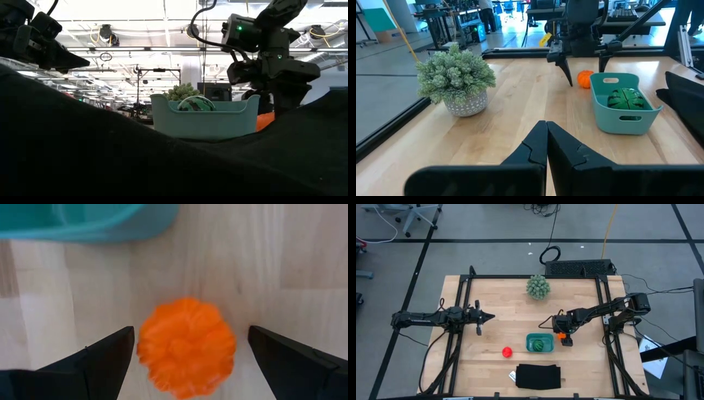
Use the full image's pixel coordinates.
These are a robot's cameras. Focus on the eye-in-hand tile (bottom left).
claw tip to the orange ball at (186, 347) distance = 1.1 inches
